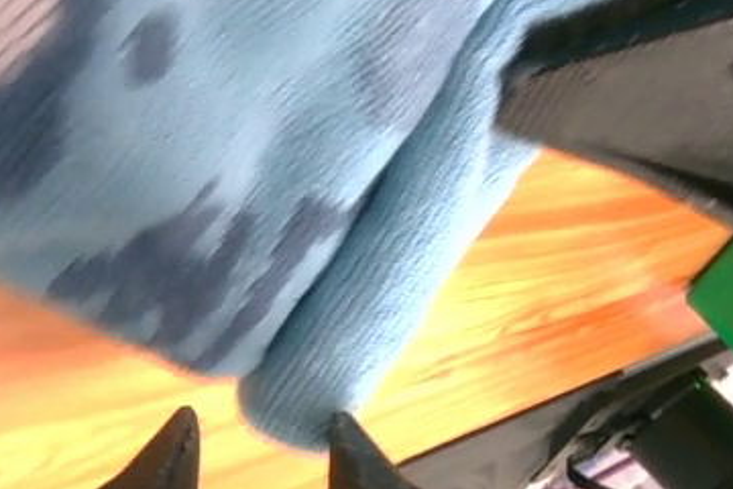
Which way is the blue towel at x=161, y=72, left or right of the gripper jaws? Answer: Left, I think.
